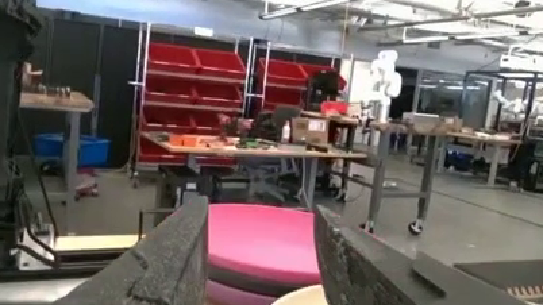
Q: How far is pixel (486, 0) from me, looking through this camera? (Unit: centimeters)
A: 529.9 cm.
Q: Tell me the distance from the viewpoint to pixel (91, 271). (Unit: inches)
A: I'd say 25.4 in.
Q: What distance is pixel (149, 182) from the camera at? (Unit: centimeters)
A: It's roughly 420.4 cm from the lens.
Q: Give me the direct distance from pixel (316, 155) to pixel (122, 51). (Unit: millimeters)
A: Just about 2279 mm.
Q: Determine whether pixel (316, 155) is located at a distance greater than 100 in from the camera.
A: yes
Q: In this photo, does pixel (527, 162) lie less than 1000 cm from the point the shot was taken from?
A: yes
